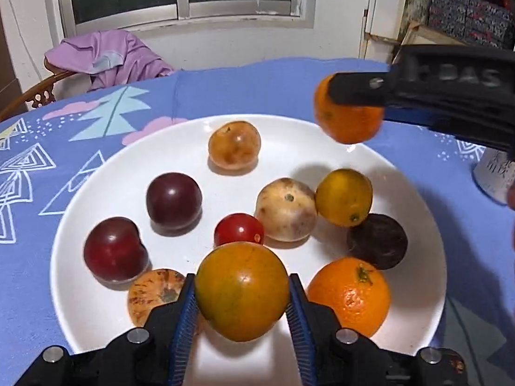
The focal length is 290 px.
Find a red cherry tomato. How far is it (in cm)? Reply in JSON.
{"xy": [236, 227], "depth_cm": 16.6}
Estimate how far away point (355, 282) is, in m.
0.12
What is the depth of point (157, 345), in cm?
7.4
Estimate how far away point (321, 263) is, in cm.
18.1
